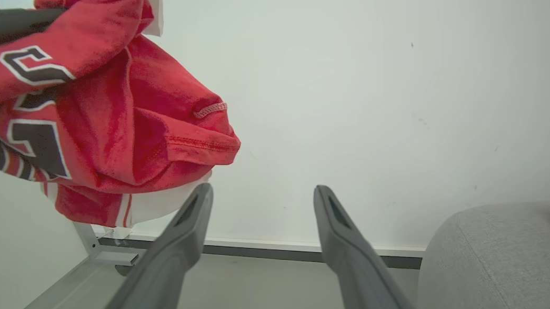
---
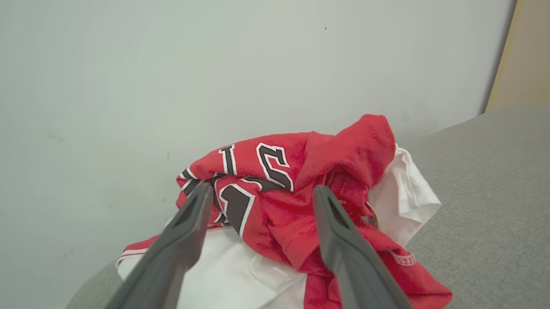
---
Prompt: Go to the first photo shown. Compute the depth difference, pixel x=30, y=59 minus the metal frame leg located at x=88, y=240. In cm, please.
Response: -70.5 cm.

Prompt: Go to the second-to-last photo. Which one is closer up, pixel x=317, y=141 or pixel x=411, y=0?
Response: Pixel x=411, y=0.

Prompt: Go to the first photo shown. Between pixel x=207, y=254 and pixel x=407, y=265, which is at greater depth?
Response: Pixel x=207, y=254.

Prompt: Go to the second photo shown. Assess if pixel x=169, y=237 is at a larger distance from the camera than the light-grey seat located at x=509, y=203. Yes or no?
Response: No.

